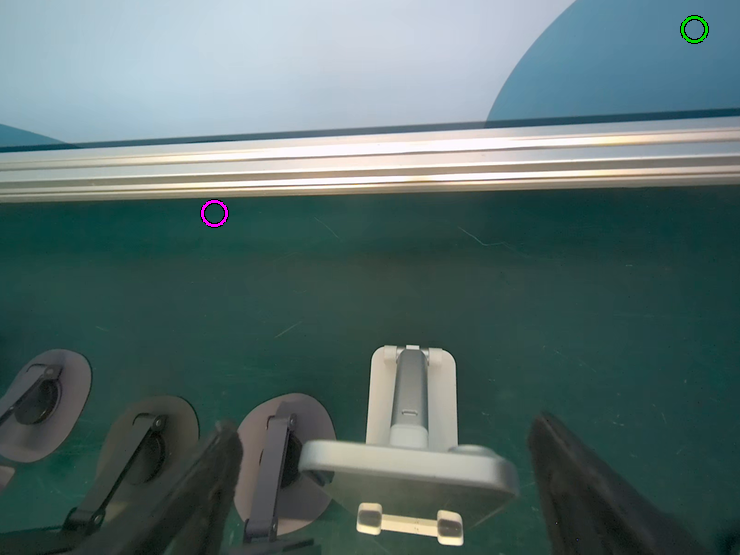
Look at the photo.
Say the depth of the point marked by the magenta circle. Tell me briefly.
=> The point marked by the magenta circle sits about 33.7cm away.
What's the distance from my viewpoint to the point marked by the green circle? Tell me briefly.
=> Around 17.9cm.
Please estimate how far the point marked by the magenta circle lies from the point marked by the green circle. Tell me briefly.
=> Approximately 41.0cm.
